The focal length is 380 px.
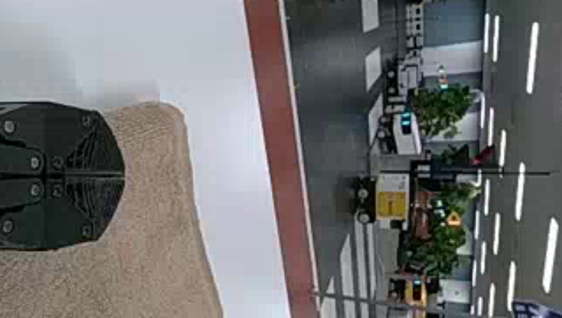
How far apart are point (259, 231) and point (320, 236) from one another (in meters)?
3.481

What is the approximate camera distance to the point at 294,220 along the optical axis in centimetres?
312.4

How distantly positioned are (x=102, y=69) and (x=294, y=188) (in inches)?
114.99

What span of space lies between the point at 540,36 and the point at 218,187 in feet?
26.616

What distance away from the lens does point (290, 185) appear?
3.060m

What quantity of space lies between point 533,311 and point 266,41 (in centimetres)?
277.7

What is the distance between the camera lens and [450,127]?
8.639 m

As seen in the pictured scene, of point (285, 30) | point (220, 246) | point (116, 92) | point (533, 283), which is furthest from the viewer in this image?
point (533, 283)

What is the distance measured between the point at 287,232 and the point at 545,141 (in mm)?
5397

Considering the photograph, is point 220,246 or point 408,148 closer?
point 220,246

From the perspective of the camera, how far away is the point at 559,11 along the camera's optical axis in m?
5.947

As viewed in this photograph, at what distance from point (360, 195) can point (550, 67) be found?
3670 millimetres

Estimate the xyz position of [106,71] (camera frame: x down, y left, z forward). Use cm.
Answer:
(-5.3, 10.5, 22.3)

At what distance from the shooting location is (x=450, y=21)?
13119 mm

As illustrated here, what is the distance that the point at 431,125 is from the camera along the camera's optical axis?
8558mm

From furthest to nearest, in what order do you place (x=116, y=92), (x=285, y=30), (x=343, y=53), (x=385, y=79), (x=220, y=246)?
(x=385, y=79) > (x=343, y=53) > (x=285, y=30) > (x=220, y=246) > (x=116, y=92)

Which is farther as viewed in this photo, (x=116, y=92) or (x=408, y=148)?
(x=408, y=148)

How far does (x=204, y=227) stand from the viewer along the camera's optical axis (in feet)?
1.049

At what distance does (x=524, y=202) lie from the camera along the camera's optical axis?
7.277m

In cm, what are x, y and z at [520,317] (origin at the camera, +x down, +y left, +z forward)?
(116.1, -174.8, 285.2)

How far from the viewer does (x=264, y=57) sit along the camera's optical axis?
101.89 inches

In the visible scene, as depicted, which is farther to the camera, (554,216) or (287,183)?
(554,216)

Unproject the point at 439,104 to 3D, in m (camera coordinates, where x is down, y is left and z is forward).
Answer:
(-1.198, -3.505, 8.777)
